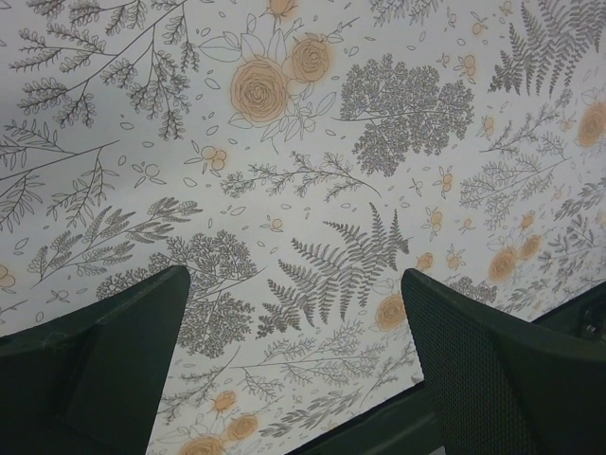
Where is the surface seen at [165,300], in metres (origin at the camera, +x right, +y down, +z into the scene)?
(-0.044, 0.024, 0.125)

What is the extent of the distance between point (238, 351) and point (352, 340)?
11.2 cm

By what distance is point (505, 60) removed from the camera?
0.31m

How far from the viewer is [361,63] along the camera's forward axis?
0.854ft

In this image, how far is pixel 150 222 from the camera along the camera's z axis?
0.786 ft

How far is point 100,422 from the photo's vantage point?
0.09m

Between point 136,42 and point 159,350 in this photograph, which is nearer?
point 159,350

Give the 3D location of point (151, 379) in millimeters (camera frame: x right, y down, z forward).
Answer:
(-45, 46, 114)

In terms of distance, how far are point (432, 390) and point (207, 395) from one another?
0.781 feet

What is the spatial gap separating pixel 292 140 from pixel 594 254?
0.46 metres

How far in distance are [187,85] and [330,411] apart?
0.33 metres

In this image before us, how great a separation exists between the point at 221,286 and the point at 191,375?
7.9cm

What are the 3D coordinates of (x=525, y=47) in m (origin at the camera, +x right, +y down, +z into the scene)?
(0.197, -0.157, 0.314)

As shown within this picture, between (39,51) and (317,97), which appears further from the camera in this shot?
(317,97)

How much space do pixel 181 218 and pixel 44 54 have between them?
114 millimetres

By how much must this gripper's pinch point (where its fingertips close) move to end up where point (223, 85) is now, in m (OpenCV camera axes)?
(-0.043, -0.108, 0.080)

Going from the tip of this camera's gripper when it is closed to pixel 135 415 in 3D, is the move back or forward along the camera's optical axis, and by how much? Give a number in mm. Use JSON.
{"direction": "back", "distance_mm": 46}

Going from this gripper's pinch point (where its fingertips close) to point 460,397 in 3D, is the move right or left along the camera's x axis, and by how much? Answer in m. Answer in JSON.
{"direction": "right", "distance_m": 0.044}

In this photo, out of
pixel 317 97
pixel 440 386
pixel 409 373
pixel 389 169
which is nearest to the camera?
pixel 440 386

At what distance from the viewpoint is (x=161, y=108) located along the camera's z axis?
8.66 inches

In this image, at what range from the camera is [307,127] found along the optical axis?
260 millimetres

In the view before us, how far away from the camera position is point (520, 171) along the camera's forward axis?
36.5 cm

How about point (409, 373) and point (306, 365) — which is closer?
point (306, 365)

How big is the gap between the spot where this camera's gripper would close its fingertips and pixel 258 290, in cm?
14.6

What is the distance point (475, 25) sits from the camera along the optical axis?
28.7 centimetres

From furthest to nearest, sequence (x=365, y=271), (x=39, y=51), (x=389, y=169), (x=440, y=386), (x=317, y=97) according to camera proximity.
(x=365, y=271) → (x=389, y=169) → (x=317, y=97) → (x=39, y=51) → (x=440, y=386)

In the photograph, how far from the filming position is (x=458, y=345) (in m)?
0.10
